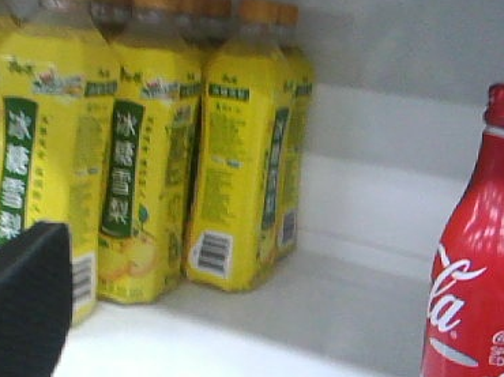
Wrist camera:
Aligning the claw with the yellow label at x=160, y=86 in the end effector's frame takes 9 cm left and 8 cm down.
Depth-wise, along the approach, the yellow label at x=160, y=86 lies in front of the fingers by 31 cm.
